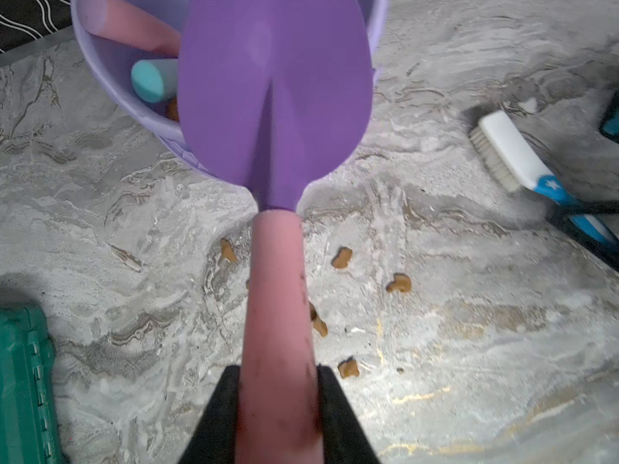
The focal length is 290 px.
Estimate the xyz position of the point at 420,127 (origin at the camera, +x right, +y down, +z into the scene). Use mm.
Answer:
(135, -121, 364)

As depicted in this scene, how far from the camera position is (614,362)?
350 mm

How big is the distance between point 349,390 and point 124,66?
35.5 cm

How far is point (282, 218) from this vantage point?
0.09 m

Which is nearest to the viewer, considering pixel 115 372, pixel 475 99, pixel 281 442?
pixel 281 442

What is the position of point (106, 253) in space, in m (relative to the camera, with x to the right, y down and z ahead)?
(-0.248, 0.024, 0.329)

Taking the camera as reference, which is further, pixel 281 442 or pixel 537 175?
pixel 537 175

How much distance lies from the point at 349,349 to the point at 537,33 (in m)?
0.44

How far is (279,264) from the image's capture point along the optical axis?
86mm

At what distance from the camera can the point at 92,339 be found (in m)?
0.32

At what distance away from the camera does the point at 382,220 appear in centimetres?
35.1

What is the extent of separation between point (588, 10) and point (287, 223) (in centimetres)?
53.6

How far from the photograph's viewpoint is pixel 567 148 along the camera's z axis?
0.37 metres

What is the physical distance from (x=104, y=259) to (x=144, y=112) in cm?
24.2

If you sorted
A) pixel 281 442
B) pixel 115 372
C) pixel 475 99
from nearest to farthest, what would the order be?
pixel 281 442
pixel 115 372
pixel 475 99

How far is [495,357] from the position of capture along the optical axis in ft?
1.13

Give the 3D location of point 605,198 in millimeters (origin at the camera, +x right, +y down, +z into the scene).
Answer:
(343, -37, 368)

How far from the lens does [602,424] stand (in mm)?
344

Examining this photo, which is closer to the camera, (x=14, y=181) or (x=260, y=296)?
(x=260, y=296)

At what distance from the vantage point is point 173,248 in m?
0.33

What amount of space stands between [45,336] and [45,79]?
30.8cm

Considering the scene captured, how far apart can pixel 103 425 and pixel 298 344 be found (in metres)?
0.37

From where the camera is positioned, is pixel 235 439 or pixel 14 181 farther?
pixel 14 181
